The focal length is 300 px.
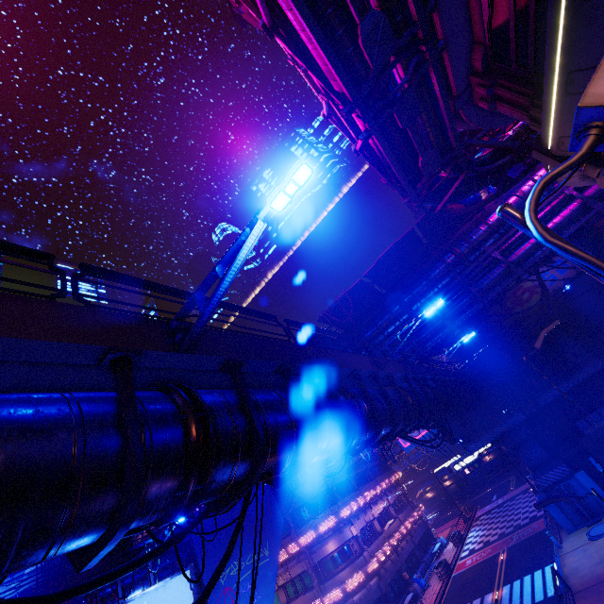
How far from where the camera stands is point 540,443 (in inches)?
1088

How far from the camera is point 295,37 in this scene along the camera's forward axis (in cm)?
786

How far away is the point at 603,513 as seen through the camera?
2186 centimetres

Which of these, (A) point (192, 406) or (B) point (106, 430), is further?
(A) point (192, 406)

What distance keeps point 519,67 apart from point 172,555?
2559 centimetres

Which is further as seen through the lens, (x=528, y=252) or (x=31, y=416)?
(x=528, y=252)

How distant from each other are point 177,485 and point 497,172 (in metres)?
17.6

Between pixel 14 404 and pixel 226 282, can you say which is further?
pixel 226 282

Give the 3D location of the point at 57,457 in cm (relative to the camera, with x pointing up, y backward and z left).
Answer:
(-152, -295, 239)

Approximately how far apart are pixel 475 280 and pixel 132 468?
22.1 metres

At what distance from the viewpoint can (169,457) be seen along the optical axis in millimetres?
3789

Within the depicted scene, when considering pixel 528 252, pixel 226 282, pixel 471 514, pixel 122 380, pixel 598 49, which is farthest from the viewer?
pixel 471 514

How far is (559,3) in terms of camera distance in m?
4.91

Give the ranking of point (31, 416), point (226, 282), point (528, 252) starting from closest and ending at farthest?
point (31, 416) < point (226, 282) < point (528, 252)

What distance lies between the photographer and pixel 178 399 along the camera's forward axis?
14.4 ft

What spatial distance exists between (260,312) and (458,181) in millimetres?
10479

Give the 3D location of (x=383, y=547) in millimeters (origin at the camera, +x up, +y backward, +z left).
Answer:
(-25071, -30797, -8325)

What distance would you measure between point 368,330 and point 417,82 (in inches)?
664

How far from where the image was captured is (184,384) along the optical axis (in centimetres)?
493

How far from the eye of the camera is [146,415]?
3.86 meters

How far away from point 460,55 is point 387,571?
39.9m

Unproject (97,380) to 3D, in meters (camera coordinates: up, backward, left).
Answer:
(-1.11, -4.27, 2.89)

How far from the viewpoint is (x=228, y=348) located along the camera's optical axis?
18.2 ft
